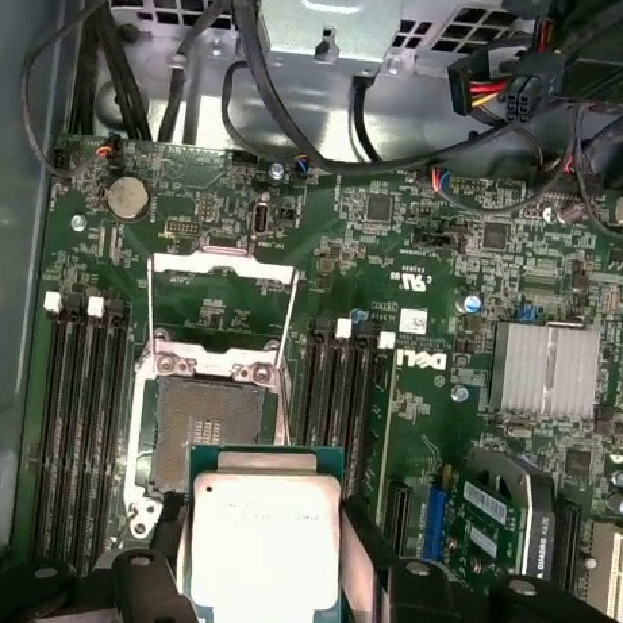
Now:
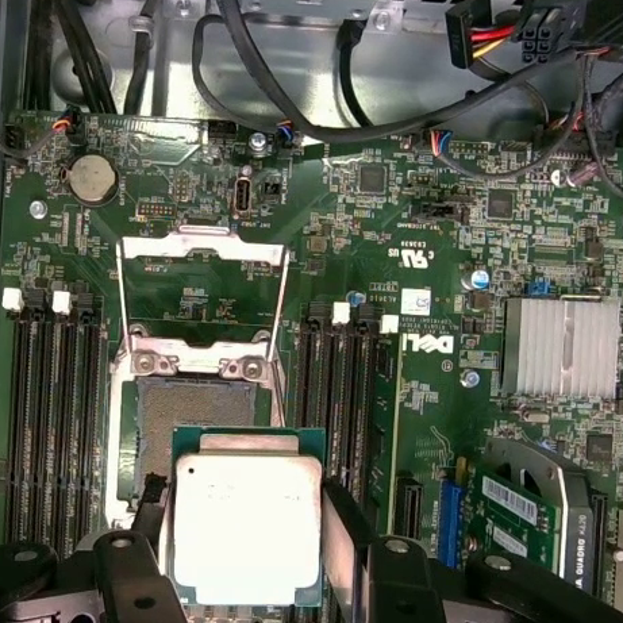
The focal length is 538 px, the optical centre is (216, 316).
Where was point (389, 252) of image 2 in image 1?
[391, 275]
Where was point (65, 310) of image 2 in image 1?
[98, 313]
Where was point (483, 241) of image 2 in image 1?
[477, 269]
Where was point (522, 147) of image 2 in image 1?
[517, 186]
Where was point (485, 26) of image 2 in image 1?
[482, 80]
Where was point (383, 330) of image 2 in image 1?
[380, 345]
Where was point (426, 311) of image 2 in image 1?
[422, 330]
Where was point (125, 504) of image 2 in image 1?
[141, 490]
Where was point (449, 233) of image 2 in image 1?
[446, 260]
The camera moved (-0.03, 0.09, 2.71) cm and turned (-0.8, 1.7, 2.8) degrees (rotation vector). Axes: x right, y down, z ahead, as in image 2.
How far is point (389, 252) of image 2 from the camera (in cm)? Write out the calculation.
Same point in image 1: (391, 275)
Lens distortion: small
Without the rotation = (391, 275) rotated by (0.8, -1.7, -2.8) degrees = (371, 260)
Shift in x = 371 − 389 = -18 px
Pixels from centre = 371 − 216 = 155 px
Depth = (focal length × move right − pixels from centre × move ahead) ÷ shift = (538 × (-0.03) − 155 × 2.71) ÷ (-18) = (-16.14 − 420.05) ÷ (-18) = -436.19 ÷ (-18) = 24.2 cm
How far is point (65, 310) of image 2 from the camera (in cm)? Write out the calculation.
Same point in image 1: (98, 313)
Lens distortion: small
Without the rotation = (98, 313) rotated by (0.8, -1.7, -2.8) degrees = (81, 312)
Shift in x = 81 − 65 = 16 px
Pixels from centre = 81 − 216 = -135 px
Depth = (focal length × move right − pixels from centre × move ahead) ÷ shift = (538 × (-0.03) − (-135) × 2.71) ÷ 16 = (-16.14 − (-365.85)) ÷ 16 = 349.71 ÷ 16 = 21.9 cm
